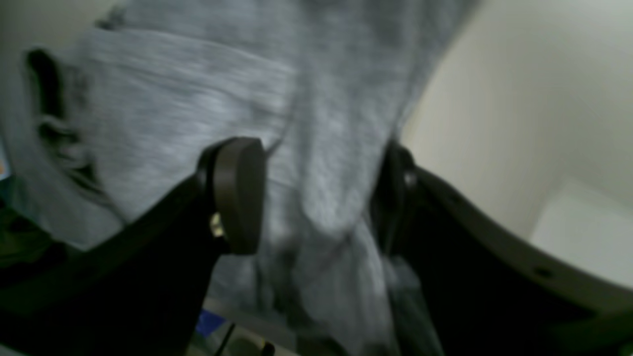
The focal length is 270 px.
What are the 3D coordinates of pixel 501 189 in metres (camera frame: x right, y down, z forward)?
(0.069, 0.004, 0.101)

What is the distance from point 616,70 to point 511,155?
3.6 centimetres

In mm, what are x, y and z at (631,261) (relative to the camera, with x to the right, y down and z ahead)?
(108, 29, 91)

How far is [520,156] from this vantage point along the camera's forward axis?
96mm

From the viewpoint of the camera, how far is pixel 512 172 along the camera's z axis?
98mm

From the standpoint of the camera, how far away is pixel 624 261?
9.1cm

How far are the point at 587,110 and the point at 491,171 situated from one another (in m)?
0.032

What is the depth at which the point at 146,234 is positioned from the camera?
0.213ft

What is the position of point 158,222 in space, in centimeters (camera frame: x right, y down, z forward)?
(-4.0, 1.1, 6.9)

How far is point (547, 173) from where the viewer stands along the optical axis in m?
0.093

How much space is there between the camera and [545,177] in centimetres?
9.4

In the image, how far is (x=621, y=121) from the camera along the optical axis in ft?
0.265

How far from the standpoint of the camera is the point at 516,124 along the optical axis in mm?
94

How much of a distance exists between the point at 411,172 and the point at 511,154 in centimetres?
4.4

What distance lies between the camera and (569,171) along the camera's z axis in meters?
0.091
